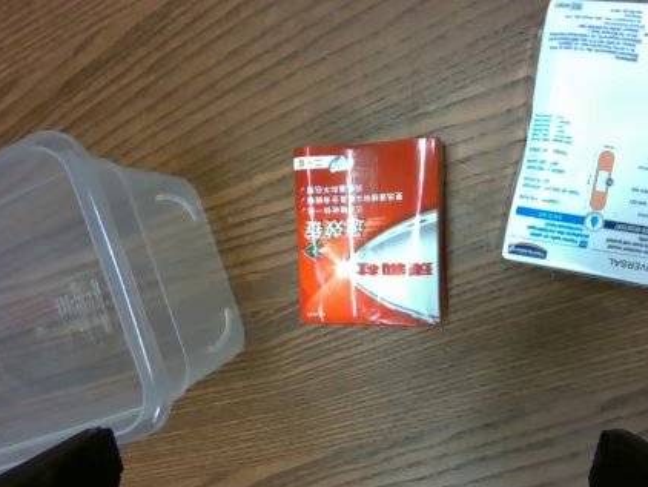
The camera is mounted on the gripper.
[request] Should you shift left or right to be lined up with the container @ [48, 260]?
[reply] Going by the photo, left.
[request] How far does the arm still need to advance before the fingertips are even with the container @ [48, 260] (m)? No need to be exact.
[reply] It's 0.23 metres.
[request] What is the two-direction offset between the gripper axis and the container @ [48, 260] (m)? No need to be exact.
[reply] Move 0.20 metres left and 0.06 metres down.
